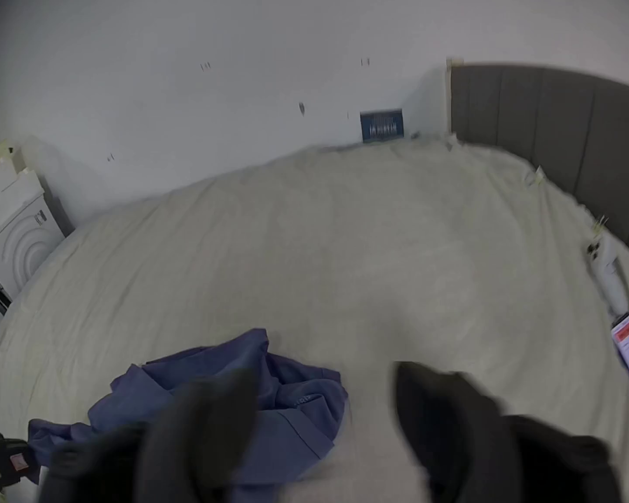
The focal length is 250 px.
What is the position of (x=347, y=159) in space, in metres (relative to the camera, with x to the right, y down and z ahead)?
(0.097, -0.279, 0.714)

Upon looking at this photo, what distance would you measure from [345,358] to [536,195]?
0.476 meters

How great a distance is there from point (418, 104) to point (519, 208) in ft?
2.393

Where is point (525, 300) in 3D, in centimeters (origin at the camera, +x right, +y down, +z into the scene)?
(24.8, 5.7, 21.8)

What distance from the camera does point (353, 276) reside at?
31.8 centimetres

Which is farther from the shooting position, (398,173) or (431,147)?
(431,147)

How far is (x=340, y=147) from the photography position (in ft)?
3.044

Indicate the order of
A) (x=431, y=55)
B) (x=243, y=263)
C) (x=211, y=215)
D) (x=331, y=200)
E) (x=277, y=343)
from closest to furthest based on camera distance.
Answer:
(x=277, y=343)
(x=243, y=263)
(x=331, y=200)
(x=211, y=215)
(x=431, y=55)

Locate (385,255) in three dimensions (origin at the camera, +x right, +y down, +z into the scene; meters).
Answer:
(0.098, 0.006, 0.334)

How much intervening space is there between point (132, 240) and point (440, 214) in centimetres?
76.3

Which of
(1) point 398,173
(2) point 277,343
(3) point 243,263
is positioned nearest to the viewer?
(2) point 277,343

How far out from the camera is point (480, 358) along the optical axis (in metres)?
0.193

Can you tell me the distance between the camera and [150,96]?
0.786 meters

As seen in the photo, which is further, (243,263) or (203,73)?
(203,73)

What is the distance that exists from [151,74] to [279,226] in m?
0.983

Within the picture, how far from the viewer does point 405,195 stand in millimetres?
450

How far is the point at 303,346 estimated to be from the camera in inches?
10.03

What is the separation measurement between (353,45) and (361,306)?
95.0cm

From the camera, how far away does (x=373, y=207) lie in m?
0.439

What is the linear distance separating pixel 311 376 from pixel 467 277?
21.9 centimetres

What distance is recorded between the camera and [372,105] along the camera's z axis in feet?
2.812

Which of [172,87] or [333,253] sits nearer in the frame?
[333,253]

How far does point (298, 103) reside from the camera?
857 millimetres
